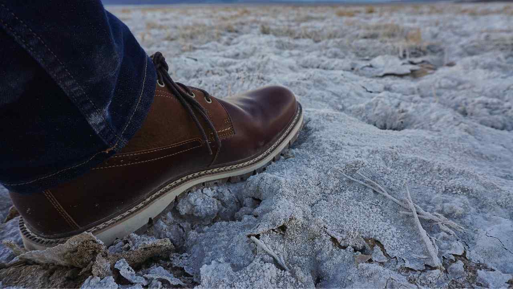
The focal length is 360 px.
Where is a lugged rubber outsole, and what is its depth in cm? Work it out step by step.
Position in the image: (173, 191)
Endpoints: (27, 249), (298, 133)
Size in the image = √((298 − 27)² + (249 − 133)²) = 295 px
Physical size ≈ 28.9 cm
Distance = focal length × physical size ÷ size in the image = 360 × 28.9 ÷ 295 = 35.3 cm
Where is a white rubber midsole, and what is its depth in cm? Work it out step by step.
Position in the image: (169, 198)
Endpoints: (29, 249), (300, 126)
Size in the image = √((300 − 29)² + (249 − 126)²) = 298 px
Physical size ≈ 27.8 cm
Distance = focal length × physical size ÷ size in the image = 360 × 27.8 ÷ 298 = 33.6 cm
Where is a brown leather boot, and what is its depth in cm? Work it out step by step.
Position in the image: (166, 161)
Endpoints: (22, 233), (293, 95)
Size in the image = √((293 − 22)² + (233 − 95)²) = 304 px
Physical size ≈ 28.3 cm
Distance = focal length × physical size ÷ size in the image = 360 × 28.3 ÷ 304 = 33.5 cm
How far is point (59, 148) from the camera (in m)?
0.264
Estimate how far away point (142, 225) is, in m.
0.340
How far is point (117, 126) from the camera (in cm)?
28.4
